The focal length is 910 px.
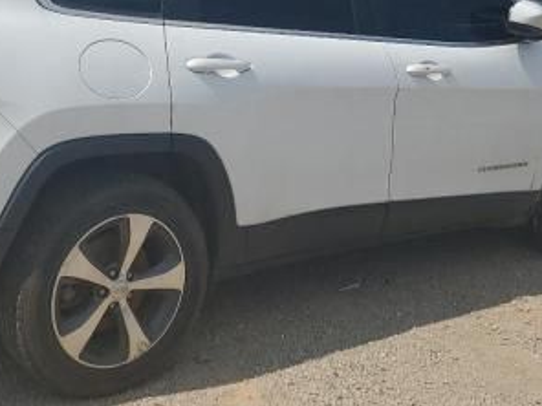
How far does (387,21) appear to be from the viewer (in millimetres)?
3941

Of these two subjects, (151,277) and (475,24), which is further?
(475,24)

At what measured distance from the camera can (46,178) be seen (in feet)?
9.34

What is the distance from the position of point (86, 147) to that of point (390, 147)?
1490 millimetres

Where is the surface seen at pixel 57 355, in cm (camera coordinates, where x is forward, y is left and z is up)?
(305, 71, -51)

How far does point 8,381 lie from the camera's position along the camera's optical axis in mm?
3242

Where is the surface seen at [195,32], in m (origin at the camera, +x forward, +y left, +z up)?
(3.20, 0.27, 0.61)

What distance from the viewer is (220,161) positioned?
3.30 m

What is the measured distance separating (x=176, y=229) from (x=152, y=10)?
781mm

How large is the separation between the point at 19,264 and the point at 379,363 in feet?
5.06

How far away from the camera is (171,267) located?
3267 mm

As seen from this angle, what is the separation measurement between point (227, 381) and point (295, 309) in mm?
760

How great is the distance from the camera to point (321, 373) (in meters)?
3.59

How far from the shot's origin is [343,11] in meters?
3.77

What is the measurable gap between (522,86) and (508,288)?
984 mm

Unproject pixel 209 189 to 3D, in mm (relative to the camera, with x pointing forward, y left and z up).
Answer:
(3333, 224, 50)

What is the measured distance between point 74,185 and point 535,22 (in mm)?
2470

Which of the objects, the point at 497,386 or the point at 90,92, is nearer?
the point at 90,92

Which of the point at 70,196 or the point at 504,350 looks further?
the point at 504,350

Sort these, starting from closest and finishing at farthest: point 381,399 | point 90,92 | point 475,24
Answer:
point 90,92, point 381,399, point 475,24

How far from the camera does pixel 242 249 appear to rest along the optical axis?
11.6 ft

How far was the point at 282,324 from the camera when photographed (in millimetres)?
3972

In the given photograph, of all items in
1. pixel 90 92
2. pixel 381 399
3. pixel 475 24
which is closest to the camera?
pixel 90 92
